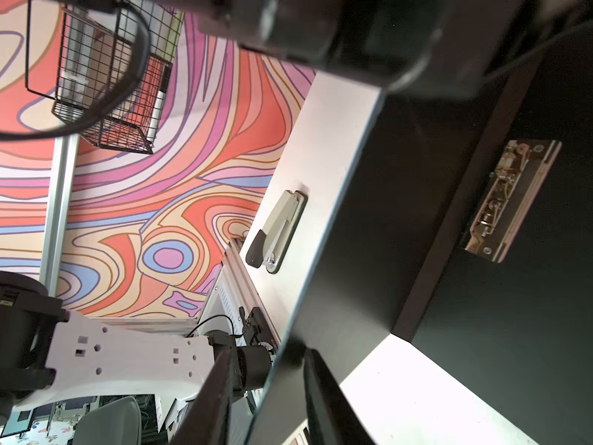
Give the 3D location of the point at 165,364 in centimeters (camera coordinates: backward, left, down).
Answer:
(-26.6, 14.8, 15.0)

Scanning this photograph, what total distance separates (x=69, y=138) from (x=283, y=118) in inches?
16.12

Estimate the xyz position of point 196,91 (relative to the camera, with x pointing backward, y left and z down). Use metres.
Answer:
(-0.461, 0.195, -0.236)

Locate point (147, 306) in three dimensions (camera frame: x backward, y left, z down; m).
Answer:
(-0.625, 0.401, 0.211)

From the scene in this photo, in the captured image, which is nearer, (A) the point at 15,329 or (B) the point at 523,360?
(A) the point at 15,329

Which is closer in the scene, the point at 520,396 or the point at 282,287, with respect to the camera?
the point at 520,396

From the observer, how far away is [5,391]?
0.15 meters

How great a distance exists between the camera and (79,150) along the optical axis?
0.40 m

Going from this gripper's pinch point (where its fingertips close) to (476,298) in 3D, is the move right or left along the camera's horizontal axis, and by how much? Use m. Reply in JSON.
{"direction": "right", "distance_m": 0.171}

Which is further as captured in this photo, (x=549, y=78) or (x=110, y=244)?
(x=110, y=244)

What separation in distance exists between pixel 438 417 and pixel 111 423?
165.2 centimetres

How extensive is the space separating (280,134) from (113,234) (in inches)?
16.82

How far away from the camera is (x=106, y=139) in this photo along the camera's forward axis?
0.39m

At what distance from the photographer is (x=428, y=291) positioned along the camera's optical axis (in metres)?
0.27

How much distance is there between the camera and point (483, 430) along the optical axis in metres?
0.23

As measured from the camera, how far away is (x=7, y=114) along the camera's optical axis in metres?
0.33

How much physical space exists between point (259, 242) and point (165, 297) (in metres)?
0.39

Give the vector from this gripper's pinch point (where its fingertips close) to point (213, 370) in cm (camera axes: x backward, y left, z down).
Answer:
(1.4, 1.4, -0.5)

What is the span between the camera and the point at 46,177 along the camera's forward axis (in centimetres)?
39.1

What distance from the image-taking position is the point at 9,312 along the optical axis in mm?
163

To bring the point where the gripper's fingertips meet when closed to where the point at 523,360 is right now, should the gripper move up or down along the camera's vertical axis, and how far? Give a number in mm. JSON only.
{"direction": "down", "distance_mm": 50}

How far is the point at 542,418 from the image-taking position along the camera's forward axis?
205 millimetres

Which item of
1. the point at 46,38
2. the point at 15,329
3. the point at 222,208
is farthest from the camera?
the point at 222,208

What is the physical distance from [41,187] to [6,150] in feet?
0.23

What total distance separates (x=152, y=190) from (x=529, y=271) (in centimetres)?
57.3

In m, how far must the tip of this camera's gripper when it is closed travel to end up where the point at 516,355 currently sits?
0.23

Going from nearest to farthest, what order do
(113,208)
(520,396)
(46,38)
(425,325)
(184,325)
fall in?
1. (520,396)
2. (425,325)
3. (46,38)
4. (113,208)
5. (184,325)
